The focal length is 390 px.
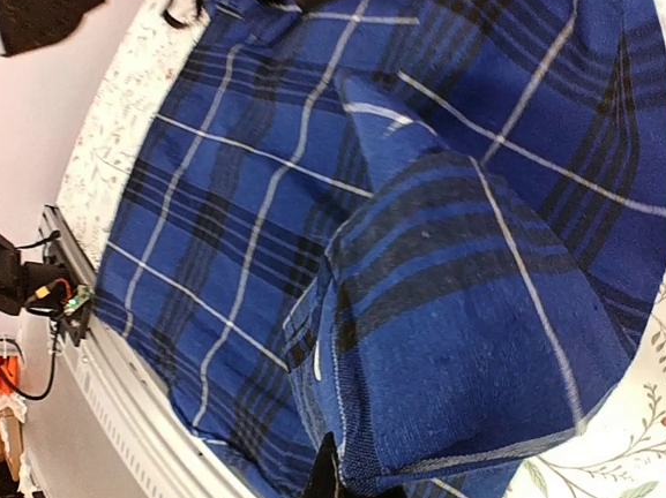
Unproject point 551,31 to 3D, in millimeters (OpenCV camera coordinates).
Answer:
(120, -122, 172)

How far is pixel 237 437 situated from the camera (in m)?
0.256

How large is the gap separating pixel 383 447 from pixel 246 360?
8.01 inches

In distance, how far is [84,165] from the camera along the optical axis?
0.491 metres

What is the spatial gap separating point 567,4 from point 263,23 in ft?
0.771

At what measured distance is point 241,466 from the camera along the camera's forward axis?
242 millimetres

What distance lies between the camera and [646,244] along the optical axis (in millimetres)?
147

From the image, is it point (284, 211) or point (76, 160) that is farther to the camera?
point (76, 160)

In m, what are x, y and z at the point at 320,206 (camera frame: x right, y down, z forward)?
(-0.008, -0.026, 0.243)

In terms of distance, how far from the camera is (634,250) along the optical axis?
0.150 m

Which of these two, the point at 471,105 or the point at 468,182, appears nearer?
the point at 468,182

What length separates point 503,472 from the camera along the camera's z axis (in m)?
0.160

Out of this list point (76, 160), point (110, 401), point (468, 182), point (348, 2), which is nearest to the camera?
point (468, 182)

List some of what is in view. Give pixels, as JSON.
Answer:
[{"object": "cuff", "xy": [463, 352]}]

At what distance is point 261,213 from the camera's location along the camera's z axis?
0.265 metres

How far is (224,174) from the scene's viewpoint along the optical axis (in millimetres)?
289

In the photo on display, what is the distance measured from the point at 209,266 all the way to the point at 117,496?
33.1cm
